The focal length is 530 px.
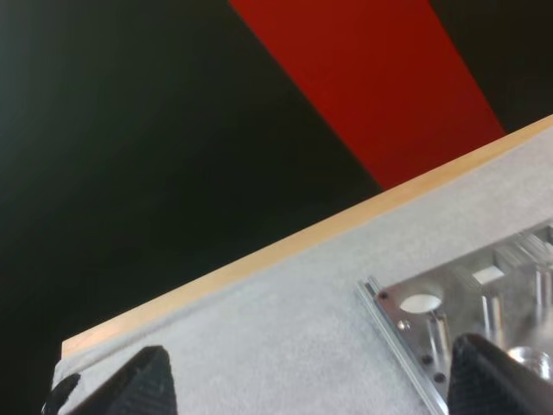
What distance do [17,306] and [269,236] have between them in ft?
1.76

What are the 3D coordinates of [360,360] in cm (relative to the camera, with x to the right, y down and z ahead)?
(8.1, 15.8, 58.1)

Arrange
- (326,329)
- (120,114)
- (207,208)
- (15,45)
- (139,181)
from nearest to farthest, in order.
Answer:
(326,329)
(15,45)
(120,114)
(139,181)
(207,208)

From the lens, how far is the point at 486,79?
3.792 feet

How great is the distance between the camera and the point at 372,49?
1036 mm

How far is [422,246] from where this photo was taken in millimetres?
695

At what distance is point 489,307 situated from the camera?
47.7 centimetres

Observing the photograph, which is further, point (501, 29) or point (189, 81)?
point (501, 29)

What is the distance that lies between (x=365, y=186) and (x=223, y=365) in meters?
0.67

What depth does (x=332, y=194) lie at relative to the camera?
3.876 ft

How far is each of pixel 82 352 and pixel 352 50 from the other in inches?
28.13

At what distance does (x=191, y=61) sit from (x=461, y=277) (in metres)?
0.62

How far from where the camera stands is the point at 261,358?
0.63 m

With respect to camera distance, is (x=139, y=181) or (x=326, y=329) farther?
(x=139, y=181)

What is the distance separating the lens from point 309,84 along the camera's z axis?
103.0cm

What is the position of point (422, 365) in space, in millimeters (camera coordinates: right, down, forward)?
(124, 136, 485)

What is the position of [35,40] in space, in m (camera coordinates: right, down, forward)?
(-0.400, -0.281, 0.843)

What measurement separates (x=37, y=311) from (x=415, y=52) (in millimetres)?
937

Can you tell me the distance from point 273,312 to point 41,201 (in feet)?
1.80

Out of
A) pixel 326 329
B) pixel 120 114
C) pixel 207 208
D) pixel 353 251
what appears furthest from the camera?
pixel 207 208

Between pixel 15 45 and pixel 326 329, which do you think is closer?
pixel 326 329

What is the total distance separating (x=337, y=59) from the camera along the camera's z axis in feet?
3.36

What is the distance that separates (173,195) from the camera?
3.471 ft
